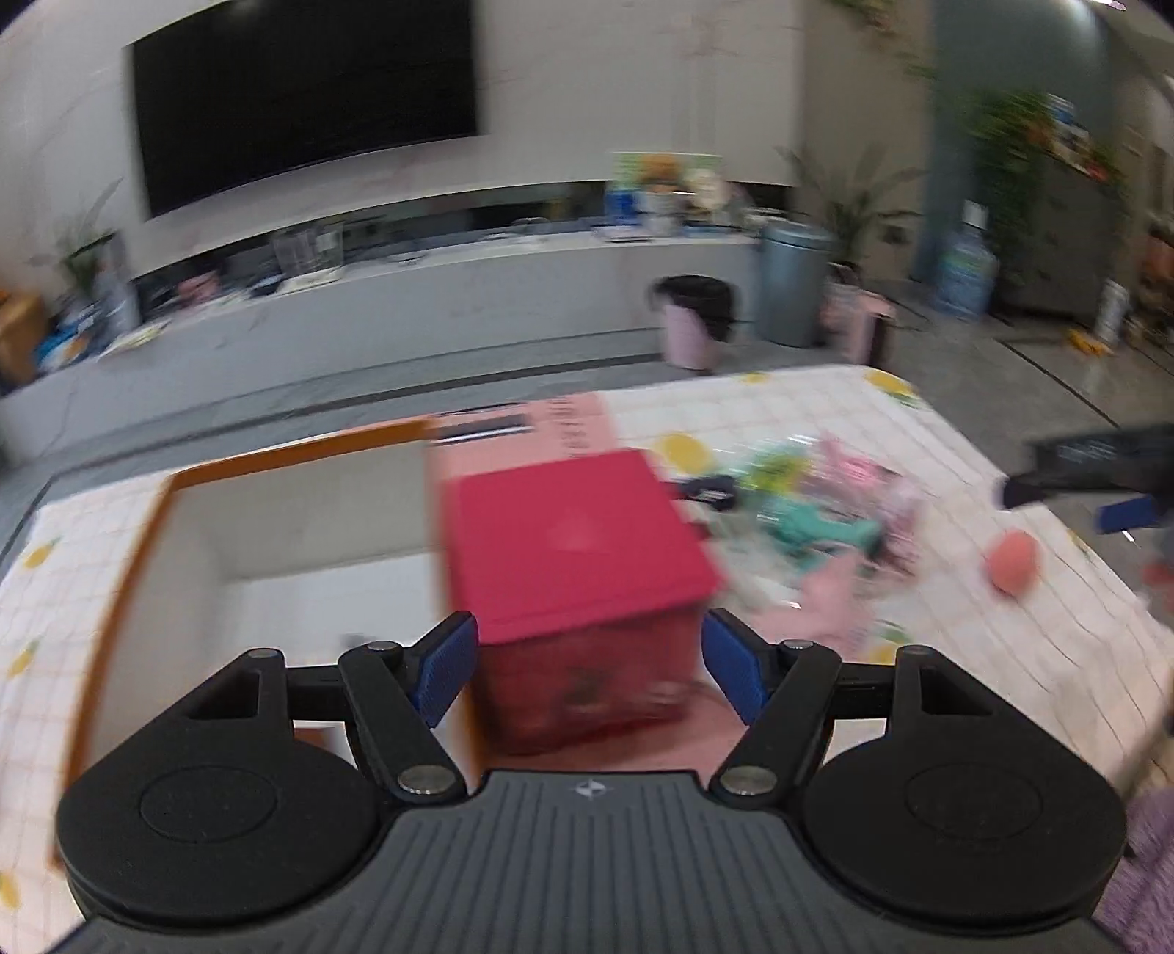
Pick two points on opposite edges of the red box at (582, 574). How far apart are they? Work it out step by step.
True span ≈ 15.0 cm
Edge pixels: (555, 461), (619, 726)
Span in the image = √((619 − 555)² + (726 − 461)²) = 273 px
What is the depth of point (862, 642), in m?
0.331
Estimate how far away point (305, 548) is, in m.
0.374
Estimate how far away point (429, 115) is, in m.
1.309
